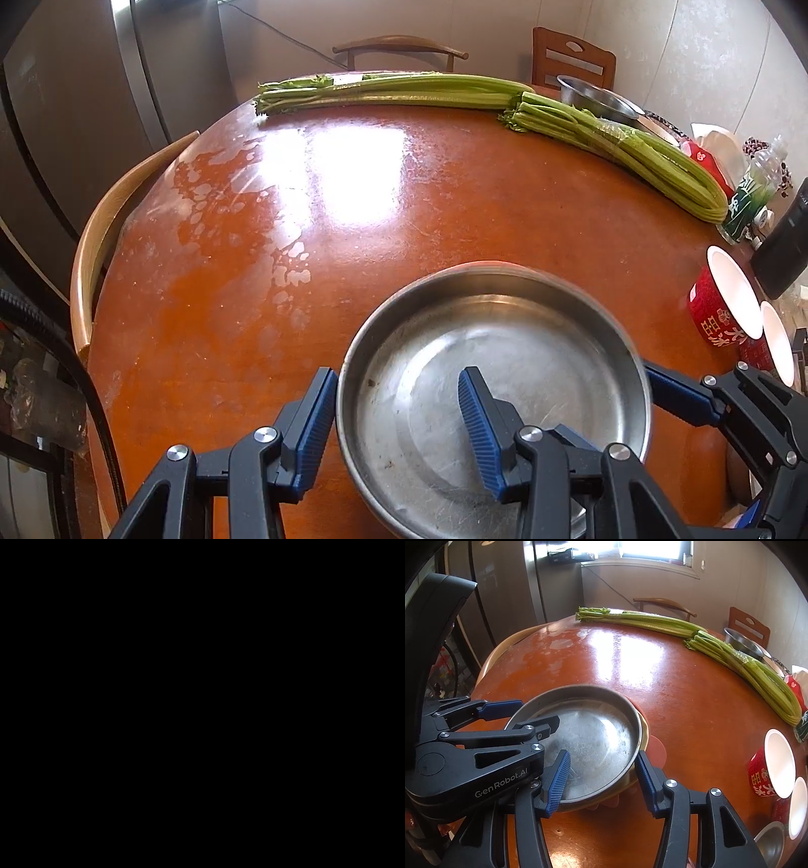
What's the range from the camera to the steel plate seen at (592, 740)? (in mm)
150
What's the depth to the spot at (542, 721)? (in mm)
127
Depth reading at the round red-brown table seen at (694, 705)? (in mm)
225
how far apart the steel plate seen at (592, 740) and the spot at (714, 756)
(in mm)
168
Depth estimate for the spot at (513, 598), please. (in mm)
554
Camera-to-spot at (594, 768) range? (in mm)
130
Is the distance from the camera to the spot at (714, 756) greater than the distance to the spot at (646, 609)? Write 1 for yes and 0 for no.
0
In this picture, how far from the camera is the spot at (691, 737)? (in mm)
189
